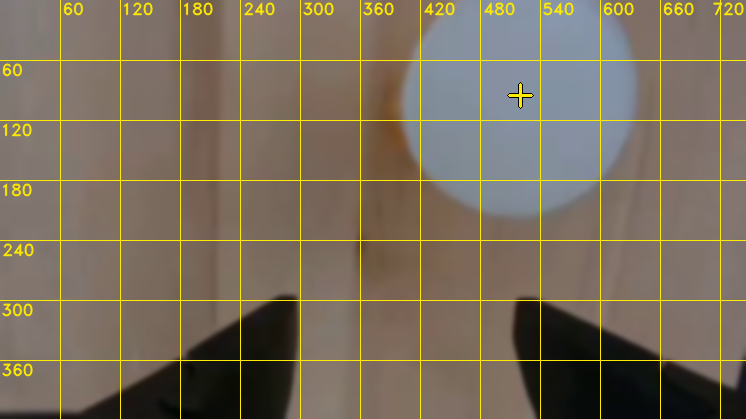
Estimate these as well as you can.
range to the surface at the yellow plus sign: 96 mm.
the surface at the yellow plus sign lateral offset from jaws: Right 20 mm.
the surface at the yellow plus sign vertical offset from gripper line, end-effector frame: Up 49 mm.
